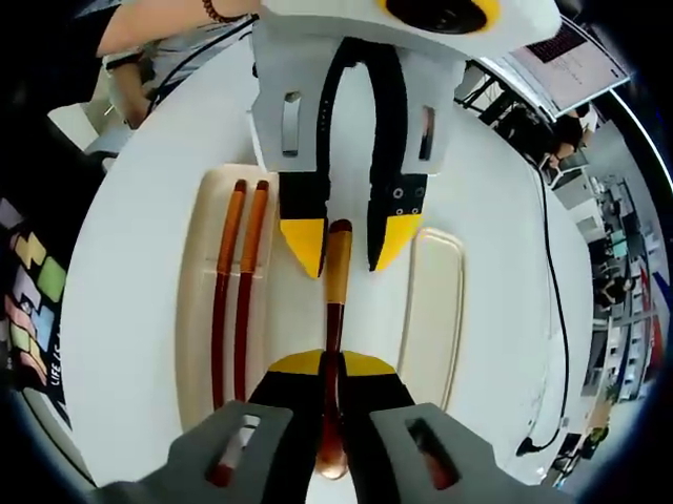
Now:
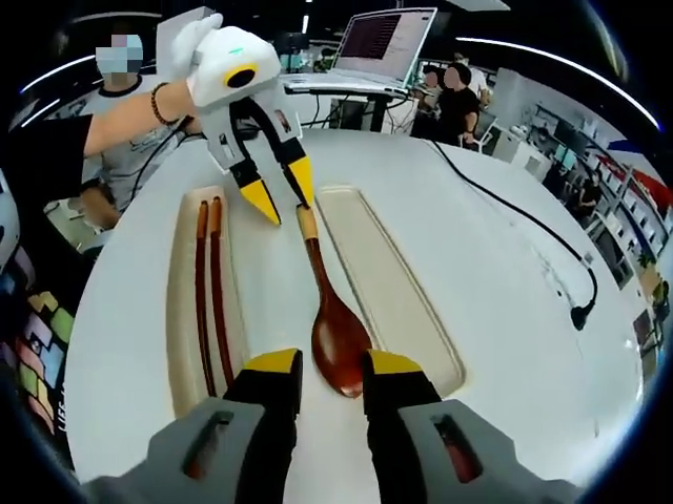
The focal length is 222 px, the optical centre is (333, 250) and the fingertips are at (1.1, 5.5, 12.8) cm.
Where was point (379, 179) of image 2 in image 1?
[489, 247]
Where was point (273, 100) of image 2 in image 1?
[435, 87]
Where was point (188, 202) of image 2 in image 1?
[214, 181]
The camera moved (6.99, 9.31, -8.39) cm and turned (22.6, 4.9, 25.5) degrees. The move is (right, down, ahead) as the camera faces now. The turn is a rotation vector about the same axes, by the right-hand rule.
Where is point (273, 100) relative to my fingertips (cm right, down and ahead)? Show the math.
In image 1: (435, 87)
Lens distortion: too large to triangulate
Depth by eye ≈ 16.4 cm
Right of the camera ≈ -5.4 cm
Down from the camera ≈ -13.8 cm
Offset = (right, down, depth) − fingertips = (-5.4, -13.8, 16.4) − (1.1, 5.5, 12.8) = (-6.5, -19.3, 3.6) cm
Between the fingers? no
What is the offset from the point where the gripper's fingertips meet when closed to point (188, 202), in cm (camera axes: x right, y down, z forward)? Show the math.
In image 1: (214, 181)
Lens distortion: significant, but it mostly cancels in the depth
With the camera's turn undone = (214, 181) rotated by (-22.6, -4.9, -25.5) degrees = (188, 332)
Disparity in y = 332 − 202 = 130 px
Pixels from centre = 332 − 250 = 82 px
Depth = (focal length × move down − pixels from centre × move ahead) ÷ disparity = (222 × 9.31 − 82 × (-8.39)) ÷ 130 = (2066.82 − (-687.98)) ÷ 130 = 2754.8 ÷ 130 = 21.2 cm
Right of the camera ≈ -16.6 cm
Down from the camera ≈ -5.6 cm
Offset = (right, down, depth) − fingertips = (-16.6, -5.6, 21.2) − (1.1, 5.5, 12.8) = (-17.7, -11.1, 8.4) cm
Between the fingers? no
